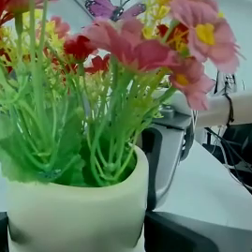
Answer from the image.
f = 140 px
(1) how far between pixel (49, 236) and the cream pot at (75, 208)
a) 1.3 cm
b) 2.6 cm
Solution: b
(2) how far between pixel (122, 241) and pixel (68, 178)
a) 5.5 cm
b) 3.8 cm
Solution: a
(3) how far between pixel (84, 226) and pixel (136, 222)
a) 3.9 cm
b) 6.8 cm
Solution: a
(4) how far between pixel (107, 217) and pixel (140, 197)
a) 6.0 cm
b) 0.6 cm
c) 1.3 cm
d) 2.8 cm
Solution: d
(5) What's the range from the camera to the cream pot at (75, 208)?
a) 6.2 cm
b) 4.3 cm
Solution: a
(6) Is pixel (136, 222) less than 16 cm from the camera?
a) No
b) Yes
Solution: b
(7) How far from the camera would you say pixel (122, 241) is?
a) 4.8 cm
b) 11.9 cm
c) 7.5 cm
Solution: c
(8) Is distance camera to pixel (49, 236) smaller than 12 cm?
a) Yes
b) No
Solution: a
